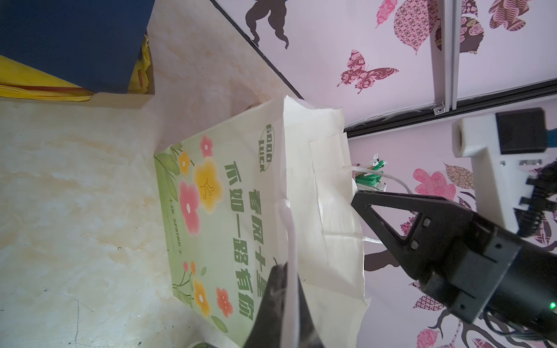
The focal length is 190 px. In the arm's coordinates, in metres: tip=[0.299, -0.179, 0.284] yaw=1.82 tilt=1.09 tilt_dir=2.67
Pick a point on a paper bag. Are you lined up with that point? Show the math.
Paper bag: pixel (200, 172)
Spot straight below the gripper: (117, 243)
Gap right in the image: about 0.030 m
Gap up in the image: about 0.076 m
Image right, in the arm's axes = (cos(yaw), sin(yaw)) = (cos(1.82), sin(1.82)) = (-0.247, 0.969)
Image up, in the arm's axes = (-sin(yaw), cos(yaw)) = (-0.969, -0.247)
Move = gap right * image right + gap up * image up = 0.030 * (-0.247, 0.969) + 0.076 * (-0.969, -0.247) = (-0.081, 0.010) m
Target = tip + move = (0.299, -0.179) + (-0.081, 0.010) = (0.218, -0.169) m
Distance to move = sqrt((-0.081)^2 + 0.010^2) = 0.082 m
Lined up (within 0.02 m)? 0.082 >= 0.02, so no
